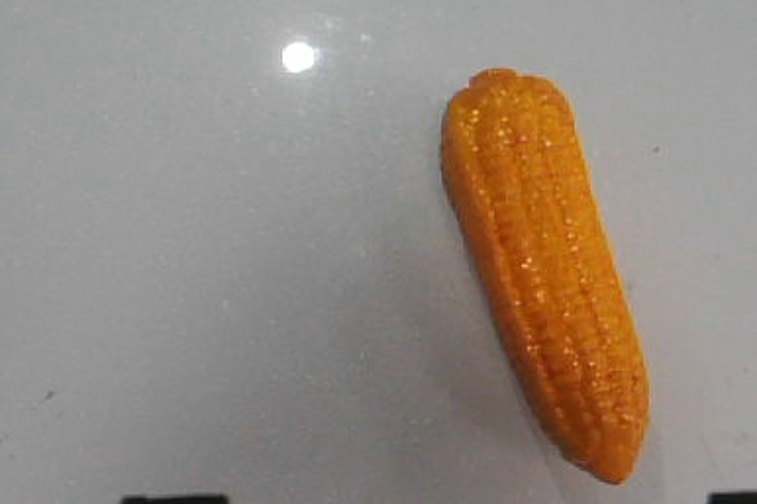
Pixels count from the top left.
What's the real length of the corn, longest dimension? Tell me briefly.
Looks like 5.4 in.
For a two-finger grasp, how wide is the corn? Tell me briefly.
roughly 1.6 in
Could you estimate how far the corn is from the camera? Tell me briefly.
11.5 in, roughly.
